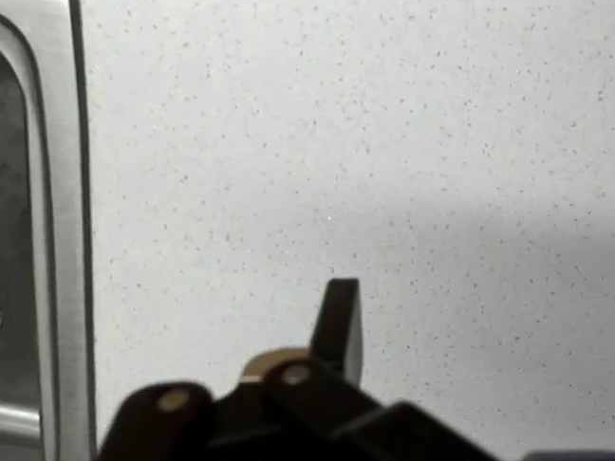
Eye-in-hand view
Which sits in front relative to the camera, the spot at (77, 343) or the spot at (237, 4)?
Answer: the spot at (237, 4)
What's the depth to the spot at (363, 52)?
Answer: about 46.0 centimeters
What's the distance to the sink located at (66, 269) from the camera position?
Answer: about 56.6 centimeters
Which of the spot at (317, 429) and the spot at (120, 284) is at the front, depth-wise?
Answer: the spot at (317, 429)
Distance of the spot at (479, 163) from the lens?
Answer: about 45.7 centimeters
Depth to the spot at (213, 59), please.
Answer: about 49.1 centimeters
